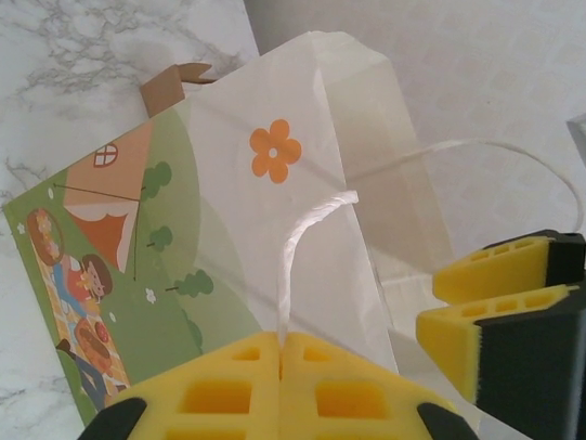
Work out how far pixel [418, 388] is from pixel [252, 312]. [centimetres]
14.1 centimetres

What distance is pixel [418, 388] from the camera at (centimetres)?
7.0 centimetres

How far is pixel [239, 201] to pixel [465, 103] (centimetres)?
50.5 centimetres

